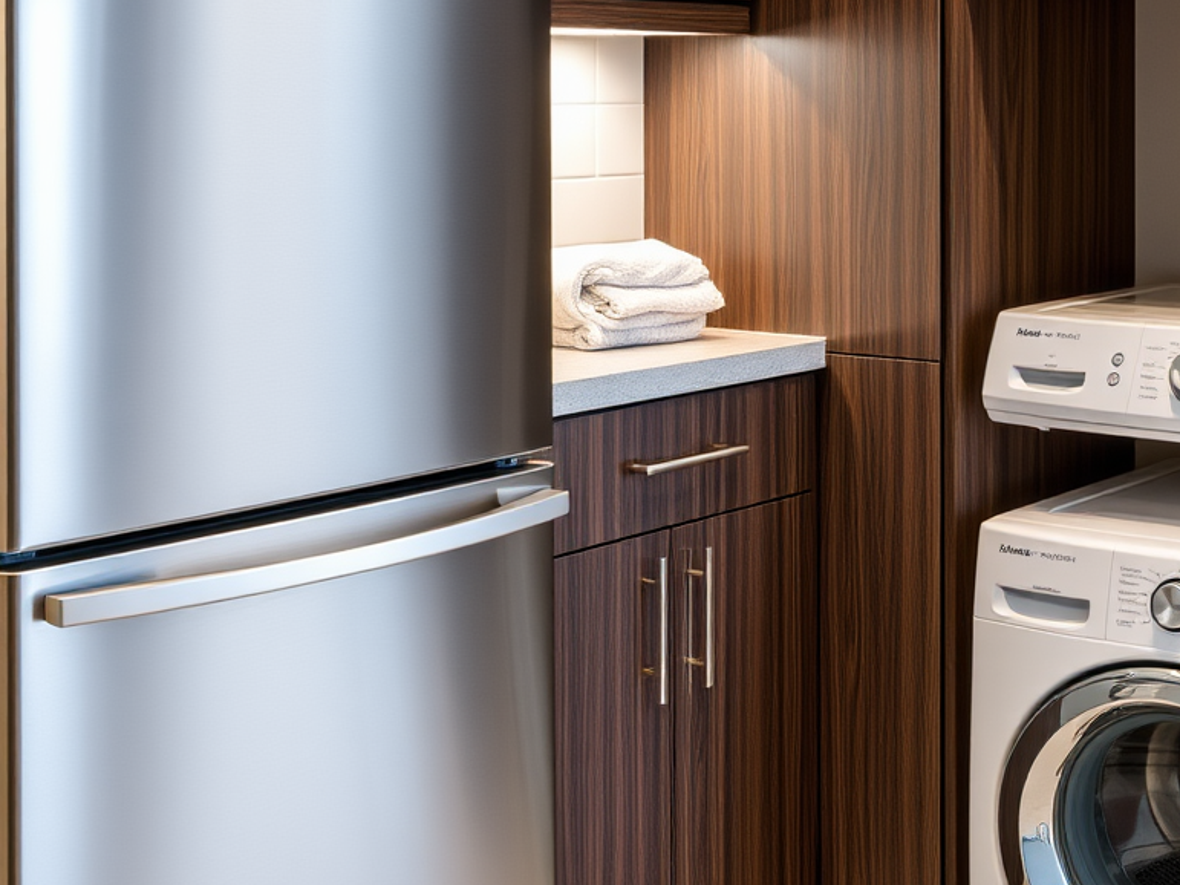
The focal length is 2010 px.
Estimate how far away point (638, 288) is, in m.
2.822
